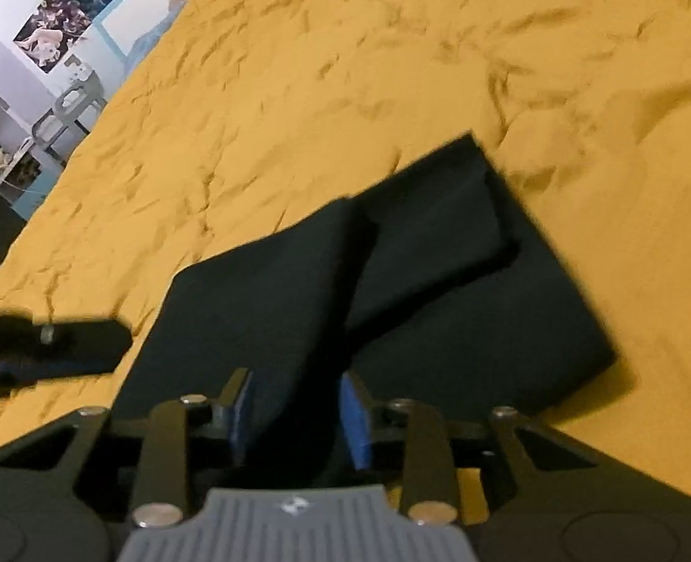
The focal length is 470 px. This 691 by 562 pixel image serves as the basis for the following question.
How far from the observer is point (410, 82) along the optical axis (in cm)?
40.9

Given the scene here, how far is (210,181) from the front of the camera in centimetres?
56.7

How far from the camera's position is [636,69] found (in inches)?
9.65

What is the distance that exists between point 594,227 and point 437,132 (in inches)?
6.68

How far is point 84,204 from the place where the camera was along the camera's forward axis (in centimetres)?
94.5

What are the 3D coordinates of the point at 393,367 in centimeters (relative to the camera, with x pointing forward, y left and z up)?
(20.7, -2.2, -3.9)

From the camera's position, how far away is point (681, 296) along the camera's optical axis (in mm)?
149

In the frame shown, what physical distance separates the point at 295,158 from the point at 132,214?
0.35 m

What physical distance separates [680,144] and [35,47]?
2622 millimetres

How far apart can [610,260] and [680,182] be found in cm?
6.4

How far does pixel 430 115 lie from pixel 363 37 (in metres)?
0.29

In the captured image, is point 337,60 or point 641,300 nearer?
point 641,300

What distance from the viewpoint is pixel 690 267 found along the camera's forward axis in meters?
0.15

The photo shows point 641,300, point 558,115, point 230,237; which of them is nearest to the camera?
point 641,300

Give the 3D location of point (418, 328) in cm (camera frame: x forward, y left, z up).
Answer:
(21.5, -3.4, -2.2)

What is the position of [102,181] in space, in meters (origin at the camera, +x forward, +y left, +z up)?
(0.971, 0.566, 0.233)

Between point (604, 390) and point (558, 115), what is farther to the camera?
point (558, 115)

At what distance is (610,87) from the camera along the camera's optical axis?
0.832 feet

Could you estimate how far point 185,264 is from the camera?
0.46 m

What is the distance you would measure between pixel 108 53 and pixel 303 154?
204.6 cm

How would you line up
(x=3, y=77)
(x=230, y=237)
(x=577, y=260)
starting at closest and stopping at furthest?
(x=577, y=260) → (x=230, y=237) → (x=3, y=77)

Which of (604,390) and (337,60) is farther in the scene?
(337,60)

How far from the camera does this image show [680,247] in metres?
0.16
